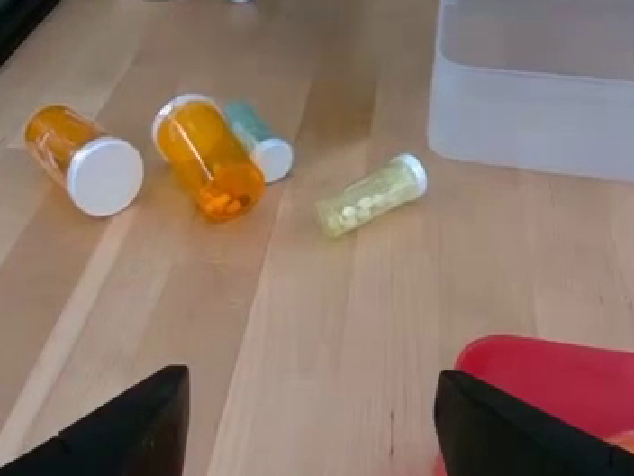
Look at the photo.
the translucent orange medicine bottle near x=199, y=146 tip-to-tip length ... 78 mm
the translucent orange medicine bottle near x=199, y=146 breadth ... 41 mm
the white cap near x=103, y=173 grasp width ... 46 mm
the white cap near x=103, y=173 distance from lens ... 325 mm
